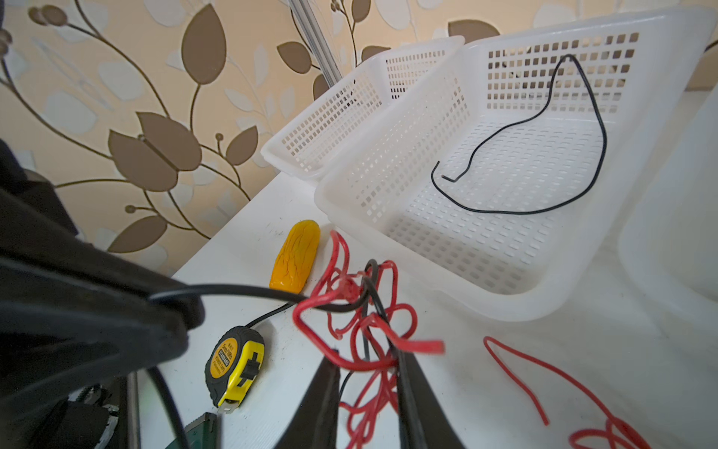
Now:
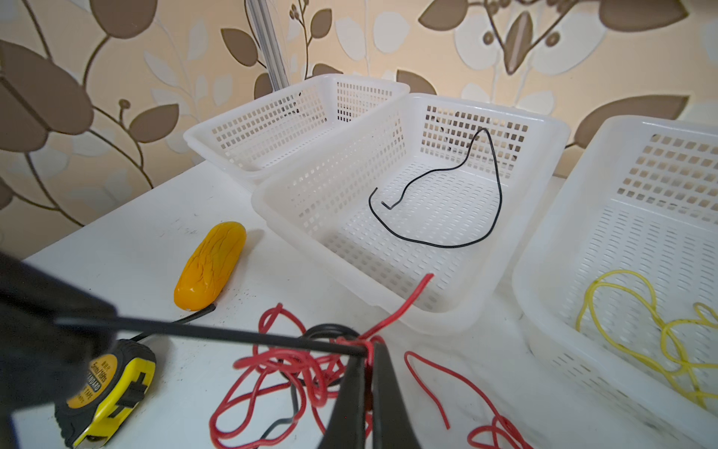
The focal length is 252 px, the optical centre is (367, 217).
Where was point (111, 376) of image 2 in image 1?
[234, 355]
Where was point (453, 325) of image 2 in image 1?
[531, 309]
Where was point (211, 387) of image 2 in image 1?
[306, 365]
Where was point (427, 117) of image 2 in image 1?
[491, 65]
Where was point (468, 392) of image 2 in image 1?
[571, 384]
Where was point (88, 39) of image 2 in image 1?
[187, 92]
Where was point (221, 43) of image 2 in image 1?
[279, 60]
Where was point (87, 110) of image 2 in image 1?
[197, 148]
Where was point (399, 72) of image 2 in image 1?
[451, 24]
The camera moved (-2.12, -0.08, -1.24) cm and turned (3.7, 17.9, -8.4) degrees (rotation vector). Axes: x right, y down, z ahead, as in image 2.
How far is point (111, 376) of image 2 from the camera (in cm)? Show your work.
Same point in image 1: (234, 355)
Lens distortion: small, but non-square pixels can throw off triangulation
Depth ≈ 23.1 cm
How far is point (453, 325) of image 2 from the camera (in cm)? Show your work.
Same point in image 1: (531, 309)
Lens distortion: small
Corrected for the turn = (531, 309) rotated by (-3.7, -17.9, 8.4) degrees = (424, 330)
Parallax in x = 424 - 453 = -29 px
Pixels from centre = 424 - 367 = 57 px
Depth = (focal length · move right - pixels from centre · move ahead) / parallax = (252 · (-2.12) - 57 · (-1.24)) / (-29) = (-534.24 - (-70.68)) / (-29) = -463.56 / (-29) = 16.0 cm
